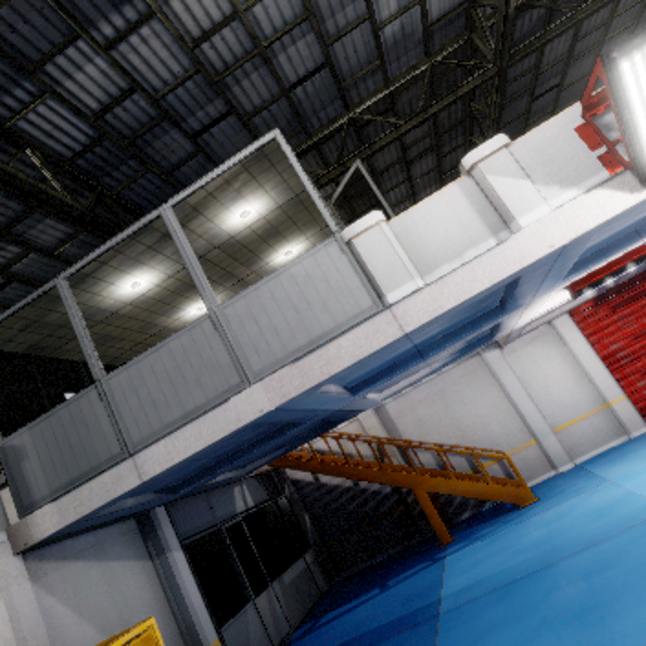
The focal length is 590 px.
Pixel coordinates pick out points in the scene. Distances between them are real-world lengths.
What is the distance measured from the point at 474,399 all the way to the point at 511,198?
12.0 meters

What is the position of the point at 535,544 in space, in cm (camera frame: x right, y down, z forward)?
(388, 411, 1164)

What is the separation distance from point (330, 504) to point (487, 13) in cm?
1416

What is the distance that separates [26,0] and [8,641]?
26.9ft

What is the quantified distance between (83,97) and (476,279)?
621 centimetres

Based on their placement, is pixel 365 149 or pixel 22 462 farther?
pixel 365 149

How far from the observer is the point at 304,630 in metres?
14.0

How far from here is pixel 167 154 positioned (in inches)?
417

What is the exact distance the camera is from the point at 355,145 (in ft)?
46.1

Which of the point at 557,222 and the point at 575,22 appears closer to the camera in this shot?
the point at 557,222

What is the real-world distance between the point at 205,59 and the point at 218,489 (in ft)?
33.3

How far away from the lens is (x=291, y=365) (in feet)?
24.8

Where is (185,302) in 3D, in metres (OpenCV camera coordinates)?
(-2.89, -0.43, 11.85)

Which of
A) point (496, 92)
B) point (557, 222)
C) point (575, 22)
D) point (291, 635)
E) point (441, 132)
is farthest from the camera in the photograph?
point (441, 132)

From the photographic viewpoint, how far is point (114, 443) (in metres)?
7.98

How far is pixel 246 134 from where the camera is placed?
37.1ft

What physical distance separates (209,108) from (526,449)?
43.9ft

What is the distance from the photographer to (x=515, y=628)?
8152 millimetres

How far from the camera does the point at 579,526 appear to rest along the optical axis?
1140 cm

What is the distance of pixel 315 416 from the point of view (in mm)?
10715

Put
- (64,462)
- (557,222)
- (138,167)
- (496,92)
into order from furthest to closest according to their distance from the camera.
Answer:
(496,92), (138,167), (64,462), (557,222)

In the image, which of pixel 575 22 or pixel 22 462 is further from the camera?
pixel 575 22

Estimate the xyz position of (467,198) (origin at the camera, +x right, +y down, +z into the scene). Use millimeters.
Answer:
(1756, -1571, 7525)
